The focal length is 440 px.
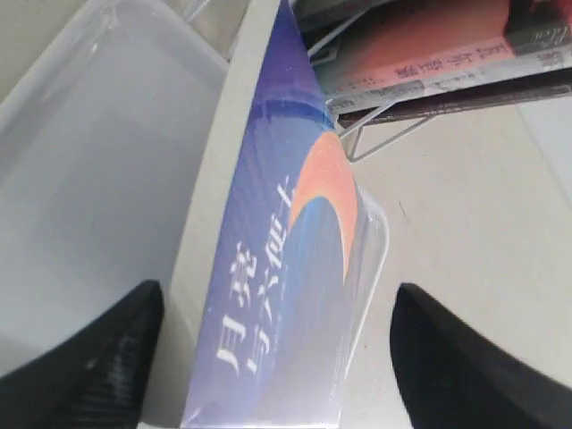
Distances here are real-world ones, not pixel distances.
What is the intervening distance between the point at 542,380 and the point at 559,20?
5.88 inches

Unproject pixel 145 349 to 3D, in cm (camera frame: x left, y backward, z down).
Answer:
(2.9, -9.4, 3.2)

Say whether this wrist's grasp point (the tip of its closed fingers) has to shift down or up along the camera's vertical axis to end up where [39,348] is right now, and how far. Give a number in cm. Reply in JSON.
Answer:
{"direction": "down", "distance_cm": 3.7}

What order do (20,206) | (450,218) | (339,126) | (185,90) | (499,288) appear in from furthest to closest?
(499,288)
(450,218)
(339,126)
(185,90)
(20,206)

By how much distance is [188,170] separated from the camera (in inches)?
9.93

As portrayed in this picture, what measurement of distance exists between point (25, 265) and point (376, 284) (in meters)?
0.247

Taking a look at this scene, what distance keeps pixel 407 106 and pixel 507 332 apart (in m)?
0.326

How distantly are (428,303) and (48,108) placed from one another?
0.190 m

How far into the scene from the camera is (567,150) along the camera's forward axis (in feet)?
1.782

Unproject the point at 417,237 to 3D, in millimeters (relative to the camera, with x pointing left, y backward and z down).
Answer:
(-118, -392, 36)

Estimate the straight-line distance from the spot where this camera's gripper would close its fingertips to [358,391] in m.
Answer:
0.246

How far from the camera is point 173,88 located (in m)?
0.249

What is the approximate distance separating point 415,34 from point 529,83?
67 millimetres

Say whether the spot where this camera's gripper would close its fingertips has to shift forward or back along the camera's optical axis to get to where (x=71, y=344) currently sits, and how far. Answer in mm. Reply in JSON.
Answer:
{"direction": "back", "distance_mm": 37}

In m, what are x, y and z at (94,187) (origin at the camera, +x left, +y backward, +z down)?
(0.094, -0.220, -0.005)

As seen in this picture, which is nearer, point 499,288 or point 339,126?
point 339,126

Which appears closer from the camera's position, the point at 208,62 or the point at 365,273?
the point at 208,62

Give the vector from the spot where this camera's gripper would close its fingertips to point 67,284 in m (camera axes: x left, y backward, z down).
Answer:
(0.102, -0.091, 0.010)

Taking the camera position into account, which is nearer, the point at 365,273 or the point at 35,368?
the point at 35,368

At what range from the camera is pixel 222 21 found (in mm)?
271

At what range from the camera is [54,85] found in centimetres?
21.0

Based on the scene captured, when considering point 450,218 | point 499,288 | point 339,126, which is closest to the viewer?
point 339,126

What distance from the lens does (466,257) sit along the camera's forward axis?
0.439 m

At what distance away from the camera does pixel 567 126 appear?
0.517 metres

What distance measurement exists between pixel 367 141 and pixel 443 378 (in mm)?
287

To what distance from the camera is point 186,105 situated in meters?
0.253

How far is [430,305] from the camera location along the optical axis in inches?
4.10
